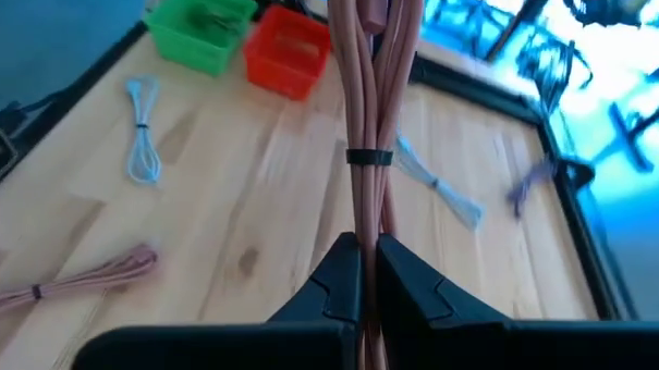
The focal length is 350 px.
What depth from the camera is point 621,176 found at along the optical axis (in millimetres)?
2436

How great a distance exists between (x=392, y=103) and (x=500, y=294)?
44.0cm

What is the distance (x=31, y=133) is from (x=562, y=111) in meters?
3.263

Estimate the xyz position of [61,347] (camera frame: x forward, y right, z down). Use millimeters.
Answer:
(286, -217, 132)

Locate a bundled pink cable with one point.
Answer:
[365, 111]

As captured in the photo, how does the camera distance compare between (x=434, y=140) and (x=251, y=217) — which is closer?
(x=251, y=217)

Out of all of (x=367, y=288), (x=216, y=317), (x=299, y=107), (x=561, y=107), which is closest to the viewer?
(x=367, y=288)

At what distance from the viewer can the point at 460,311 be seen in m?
0.060

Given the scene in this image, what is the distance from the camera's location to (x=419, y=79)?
0.677 meters

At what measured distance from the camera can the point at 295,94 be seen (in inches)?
21.14

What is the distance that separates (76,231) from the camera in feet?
1.120

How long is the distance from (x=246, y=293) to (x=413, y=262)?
1.006 feet

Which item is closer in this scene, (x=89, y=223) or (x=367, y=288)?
(x=367, y=288)

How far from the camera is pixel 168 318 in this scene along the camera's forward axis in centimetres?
32.2

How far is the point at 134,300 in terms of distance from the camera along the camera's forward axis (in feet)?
1.054

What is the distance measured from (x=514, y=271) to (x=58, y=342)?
51.4cm

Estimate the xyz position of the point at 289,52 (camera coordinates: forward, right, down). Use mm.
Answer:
(608, -69, -227)

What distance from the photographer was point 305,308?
0.204ft
